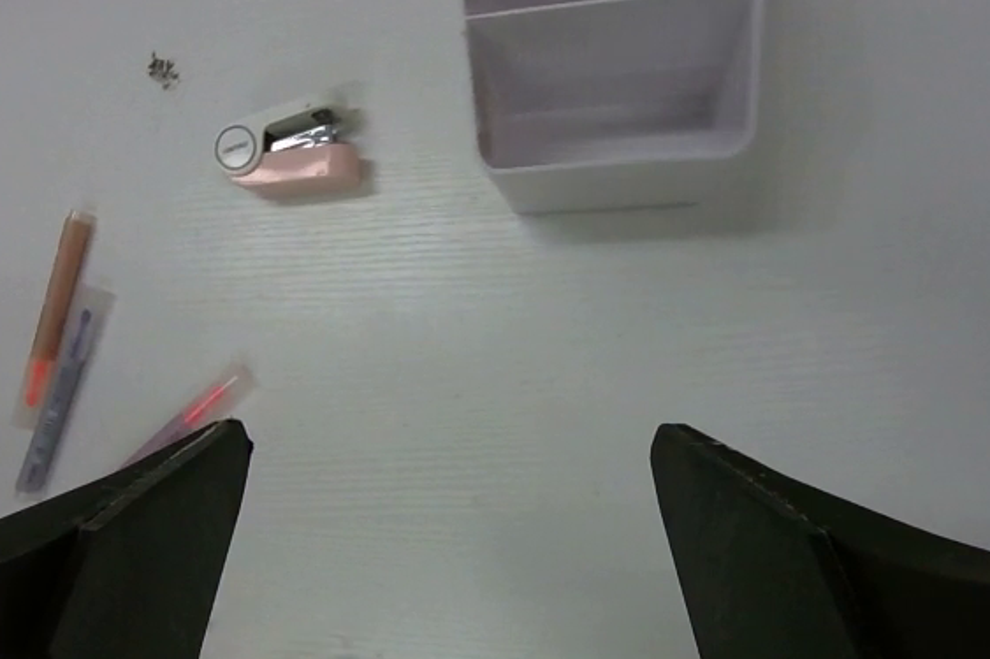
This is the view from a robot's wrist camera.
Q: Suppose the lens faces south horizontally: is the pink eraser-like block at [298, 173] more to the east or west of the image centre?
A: East.
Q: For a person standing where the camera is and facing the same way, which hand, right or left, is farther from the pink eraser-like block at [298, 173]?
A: Right.
